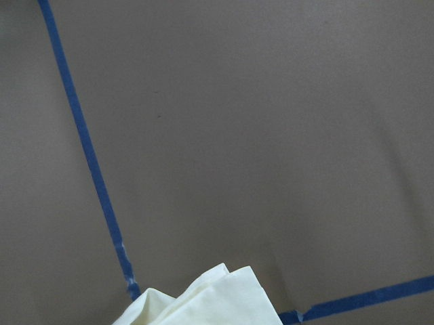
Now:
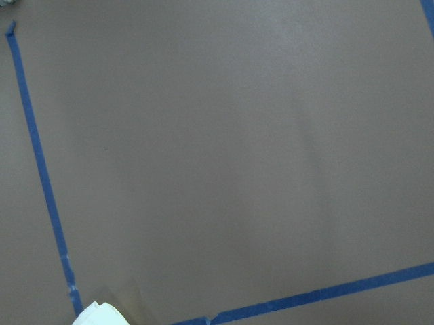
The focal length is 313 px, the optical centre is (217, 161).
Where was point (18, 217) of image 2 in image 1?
[64, 202]
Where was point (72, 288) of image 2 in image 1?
[130, 281]
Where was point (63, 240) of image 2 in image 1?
[116, 226]
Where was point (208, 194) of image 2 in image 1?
[289, 160]
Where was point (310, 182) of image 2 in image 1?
[424, 135]
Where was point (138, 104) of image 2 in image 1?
[194, 59]
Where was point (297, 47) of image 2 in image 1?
out of view
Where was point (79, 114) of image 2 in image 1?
[125, 79]
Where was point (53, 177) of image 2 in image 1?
[101, 154]
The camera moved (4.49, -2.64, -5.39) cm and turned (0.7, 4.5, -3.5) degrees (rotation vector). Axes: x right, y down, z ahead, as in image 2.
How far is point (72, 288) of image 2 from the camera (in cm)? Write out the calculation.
Same point in image 1: (130, 281)
Lens distortion: small
Corrected for the turn = (130, 281) rotated by (-0.7, -4.5, 3.5) degrees = (95, 282)
Disparity in x = 95 - 72 = 23 px
Pixels from centre = 95 - 217 = -122 px
Depth = (focal length * move right - pixels from centre * move ahead) / disparity = (313 * 4.49 - (-122) * (-5.39)) / 23 = (1405.37 - 657.58) / 23 = 747.79 / 23 = 32.5 cm
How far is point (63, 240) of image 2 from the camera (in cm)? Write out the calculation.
Same point in image 1: (116, 226)
Lens distortion: small
Corrected for the turn = (116, 226) rotated by (-0.7, -4.5, 3.5) degrees = (84, 225)
Disparity in x = 84 - 63 = 21 px
Pixels from centre = 84 - 217 = -133 px
Depth = (focal length * move right - pixels from centre * move ahead) / disparity = (313 * 4.49 - (-133) * (-5.39)) / 21 = (1405.37 - 716.87) / 21 = 688.5 / 21 = 32.8 cm
